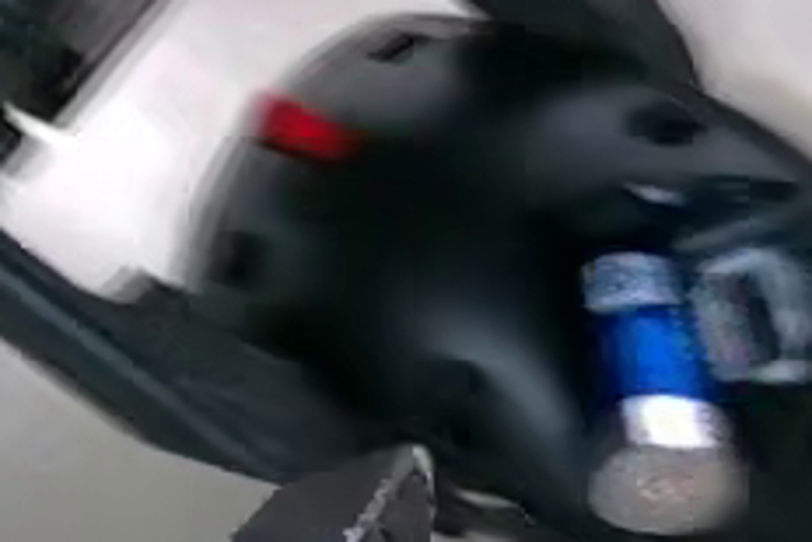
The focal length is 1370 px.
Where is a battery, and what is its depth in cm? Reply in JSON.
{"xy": [670, 470], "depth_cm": 14.7}
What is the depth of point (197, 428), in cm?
15.7
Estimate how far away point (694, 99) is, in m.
0.173
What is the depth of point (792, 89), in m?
0.191
